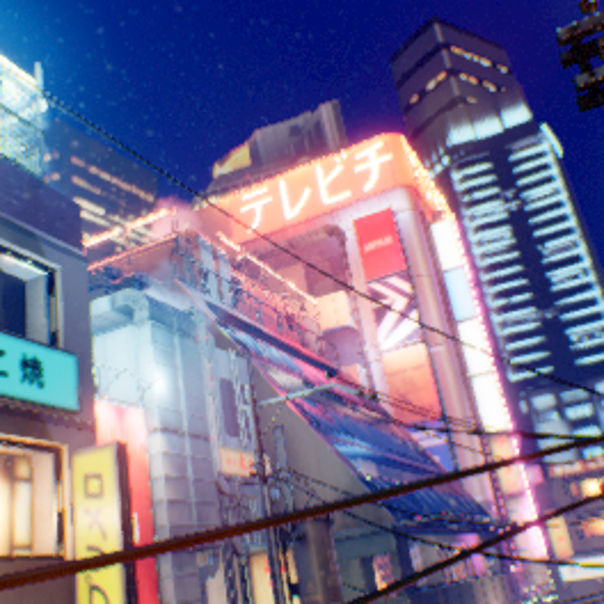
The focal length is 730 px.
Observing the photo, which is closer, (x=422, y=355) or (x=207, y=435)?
(x=207, y=435)

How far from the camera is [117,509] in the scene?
1036cm

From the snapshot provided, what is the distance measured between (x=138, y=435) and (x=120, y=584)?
556 cm

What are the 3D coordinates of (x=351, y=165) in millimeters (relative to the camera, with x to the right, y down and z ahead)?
(3140, -9204, 49445)

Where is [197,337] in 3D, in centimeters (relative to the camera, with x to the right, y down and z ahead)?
(-272, 89, 1861)

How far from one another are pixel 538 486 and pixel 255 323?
40.9 metres

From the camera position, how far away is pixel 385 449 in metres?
29.9

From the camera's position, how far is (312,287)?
48264 mm

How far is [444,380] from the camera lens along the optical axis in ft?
141

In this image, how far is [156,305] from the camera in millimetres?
17210

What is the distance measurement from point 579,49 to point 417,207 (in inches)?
1678

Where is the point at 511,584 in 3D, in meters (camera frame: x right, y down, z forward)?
(9.29, 12.70, 33.98)

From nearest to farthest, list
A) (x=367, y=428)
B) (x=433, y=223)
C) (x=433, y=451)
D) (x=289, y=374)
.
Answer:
(x=289, y=374) < (x=367, y=428) < (x=433, y=451) < (x=433, y=223)

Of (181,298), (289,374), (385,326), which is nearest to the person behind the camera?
(181,298)

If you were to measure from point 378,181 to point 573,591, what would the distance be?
3700 centimetres

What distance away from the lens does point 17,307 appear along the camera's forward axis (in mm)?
11693

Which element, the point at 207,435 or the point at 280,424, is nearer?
the point at 207,435

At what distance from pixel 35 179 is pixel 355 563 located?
14.2 m

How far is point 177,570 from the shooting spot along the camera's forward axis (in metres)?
14.9

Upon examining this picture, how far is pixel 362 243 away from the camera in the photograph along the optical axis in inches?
1835

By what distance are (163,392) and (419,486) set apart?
14076mm

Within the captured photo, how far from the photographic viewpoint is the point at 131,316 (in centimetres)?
1785

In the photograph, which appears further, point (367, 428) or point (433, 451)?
point (433, 451)
